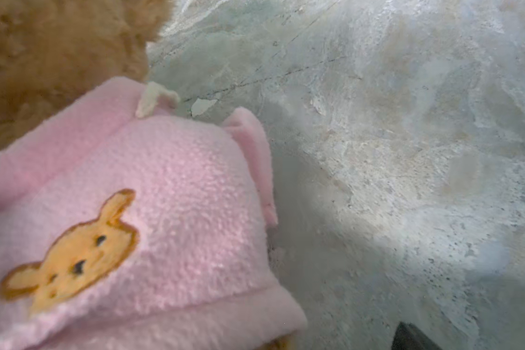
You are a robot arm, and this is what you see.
Suppose the image is cut in two down the middle and only the right piece is saved. Is the teddy bear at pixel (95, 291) in the saved piece? -> no
If the image is split into two equal columns numbered 0 and 1 from the left, which holds the pink garment at pixel (177, 306), column 0 or column 1? -> column 0
